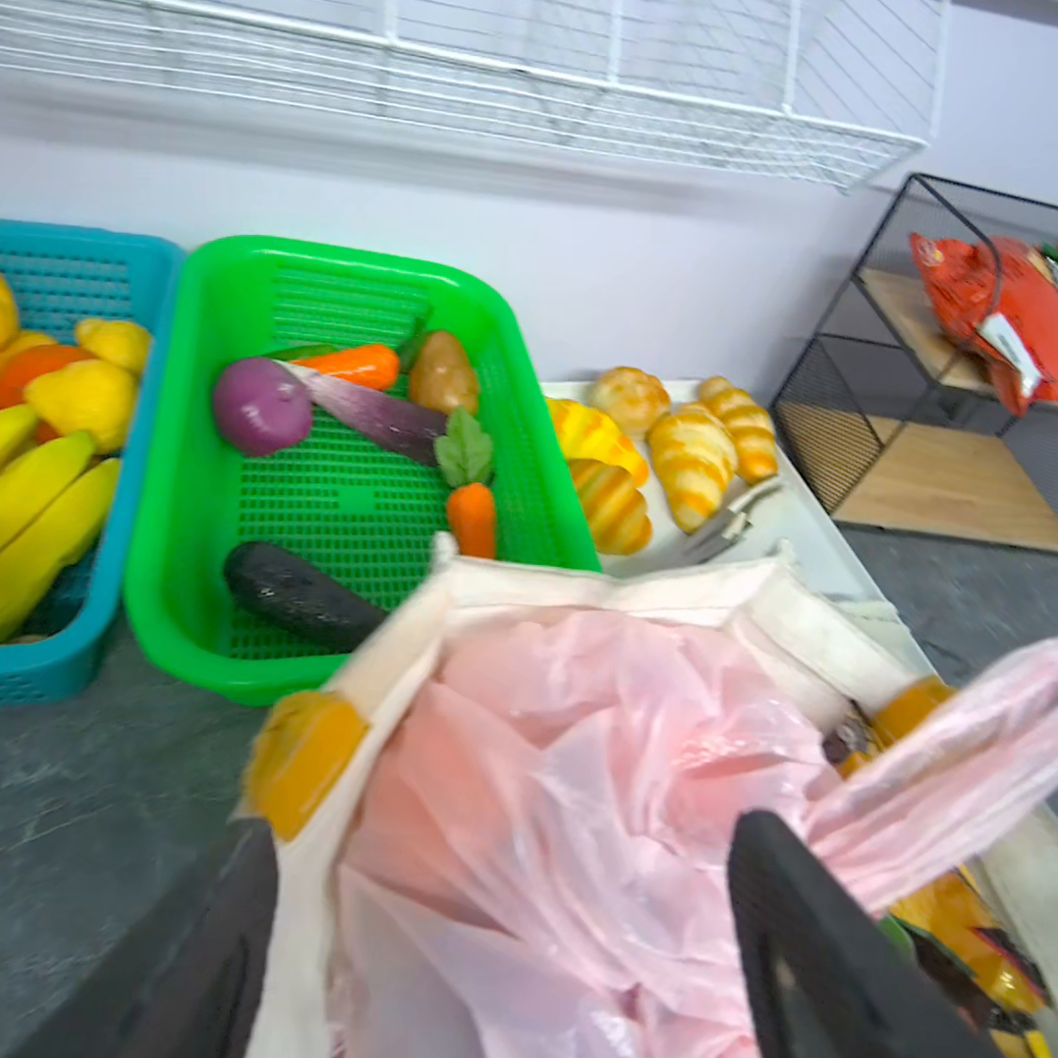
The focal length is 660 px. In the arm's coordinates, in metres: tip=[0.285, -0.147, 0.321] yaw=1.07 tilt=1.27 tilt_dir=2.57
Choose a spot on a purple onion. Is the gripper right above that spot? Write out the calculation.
Purple onion: at (262, 406)
Spot straight below the gripper: (368, 1051)
Offset right in the picture ~ -0.110 m
Offset up in the picture ~ 0.345 m
Picture right, in the arm's axes = (cos(yaw), sin(yaw)) = (cos(1.07), sin(1.07)) = (0.480, 0.877)
Picture up, in the arm's axes = (-sin(yaw), cos(yaw)) = (-0.877, 0.480)
Move = offset right * picture right + offset up * picture up = -0.110 * (0.480, 0.877) + 0.345 * (-0.877, 0.480) = (-0.355, 0.069) m
New position = tip + move = (0.285, -0.147) + (-0.355, 0.069) = (-0.070, -0.078) m
Distance to move = sqrt((-0.355)**2 + 0.069**2) = 0.362 m
Lined up (within 0.02 m)? 0.362 >= 0.02, so no
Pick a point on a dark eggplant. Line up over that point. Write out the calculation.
Dark eggplant: at (299, 592)
Spot straight below the gripper: (368, 1051)
Offset right in the picture ~ -0.059 m
Offset up in the picture ~ 0.215 m
Picture right, in the arm's axes = (cos(yaw), sin(yaw)) = (cos(1.07), sin(1.07)) = (0.480, 0.877)
Picture up, in the arm's axes = (-sin(yaw), cos(yaw)) = (-0.877, 0.480)
Move = offset right * picture right + offset up * picture up = -0.059 * (0.480, 0.877) + 0.215 * (-0.877, 0.480) = (-0.217, 0.051) m
New position = tip + move = (0.285, -0.147) + (-0.217, 0.051) = (0.068, -0.096) m
Distance to move = sqrt((-0.217)**2 + 0.051**2) = 0.223 m
Lined up to begin with (within 0.02 m)? 0.223 >= 0.02, so no
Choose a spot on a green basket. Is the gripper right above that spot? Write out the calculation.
Green basket: at (166, 530)
Spot straight below the gripper: (368, 1051)
Offset right in the picture ~ -0.128 m
Offset up in the picture ~ 0.202 m
Picture right, in the arm's axes = (cos(yaw), sin(yaw)) = (cos(1.07), sin(1.07)) = (0.480, 0.877)
Picture up, in the arm's axes = (-sin(yaw), cos(yaw)) = (-0.877, 0.480)
Move = offset right * picture right + offset up * picture up = -0.128 * (0.480, 0.877) + 0.202 * (-0.877, 0.480) = (-0.239, -0.015) m
New position = tip + move = (0.285, -0.147) + (-0.239, -0.015) = (0.046, -0.162) m
Distance to move = sqrt((-0.239)**2 + (-0.015)**2) = 0.239 m
Lined up (within 0.02 m)? 0.239 >= 0.02, so no
